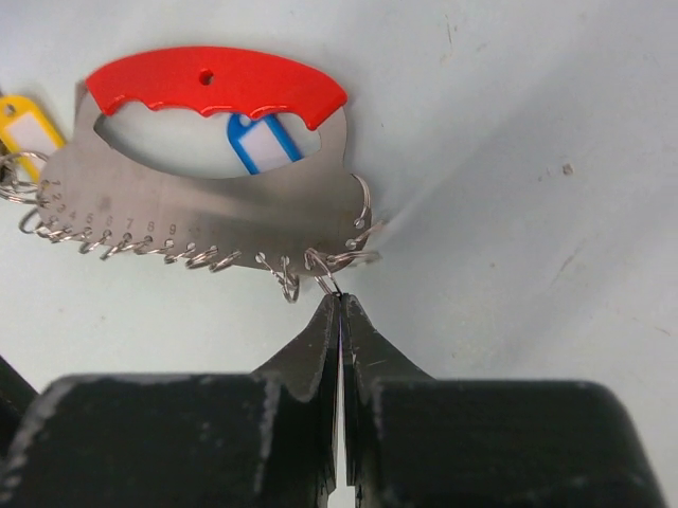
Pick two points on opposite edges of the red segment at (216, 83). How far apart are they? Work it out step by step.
Actual size ≈ 2.8 cm
Edges: (214, 113), (219, 47)
Size in pixels = sqrt((219 - 214)^2 + (113 - 47)^2) = 66 px
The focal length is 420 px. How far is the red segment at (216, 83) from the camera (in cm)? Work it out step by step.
Distance from the camera = focal length * actual size / size in pixels = 420 * 2.8 / 66 = 17.8 cm
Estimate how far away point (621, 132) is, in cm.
16.2
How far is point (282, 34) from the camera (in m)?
0.18
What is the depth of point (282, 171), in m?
0.17
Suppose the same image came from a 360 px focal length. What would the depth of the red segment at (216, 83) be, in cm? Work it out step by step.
Distance from the camera = focal length * actual size / size in pixels = 360 * 2.8 / 66 = 15.3 cm
